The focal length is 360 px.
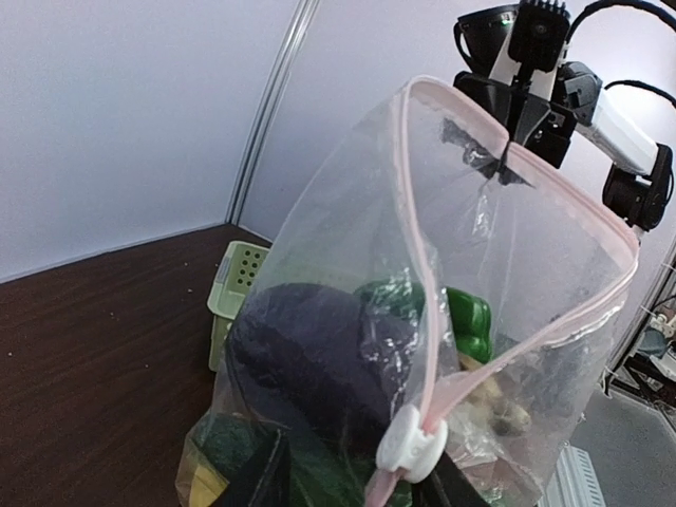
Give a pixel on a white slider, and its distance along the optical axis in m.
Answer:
(412,444), 0.068 m

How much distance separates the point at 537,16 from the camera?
16.7 cm

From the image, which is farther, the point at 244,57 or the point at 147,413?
the point at 244,57

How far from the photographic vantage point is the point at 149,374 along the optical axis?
31.6 centimetres

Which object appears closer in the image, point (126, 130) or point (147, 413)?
point (147, 413)

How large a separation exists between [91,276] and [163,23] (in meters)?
0.401

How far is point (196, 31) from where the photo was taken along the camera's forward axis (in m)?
0.488

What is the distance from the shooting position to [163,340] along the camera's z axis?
1.221 feet

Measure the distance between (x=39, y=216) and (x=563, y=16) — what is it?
60.8cm

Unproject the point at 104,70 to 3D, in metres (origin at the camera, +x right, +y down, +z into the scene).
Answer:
(-0.343, -0.274, 0.370)

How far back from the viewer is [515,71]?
8.47 inches

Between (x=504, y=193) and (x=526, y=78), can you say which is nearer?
(x=504, y=193)

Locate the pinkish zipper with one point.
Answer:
(405, 182)

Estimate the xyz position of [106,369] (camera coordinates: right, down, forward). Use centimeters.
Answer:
(-24.5, 10.6, 29.4)

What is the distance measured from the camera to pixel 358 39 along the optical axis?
706mm

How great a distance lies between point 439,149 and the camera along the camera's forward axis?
0.177 meters

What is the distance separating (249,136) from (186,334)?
1.837ft

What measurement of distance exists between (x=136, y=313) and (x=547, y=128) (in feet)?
1.580

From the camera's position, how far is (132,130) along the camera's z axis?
0.473m
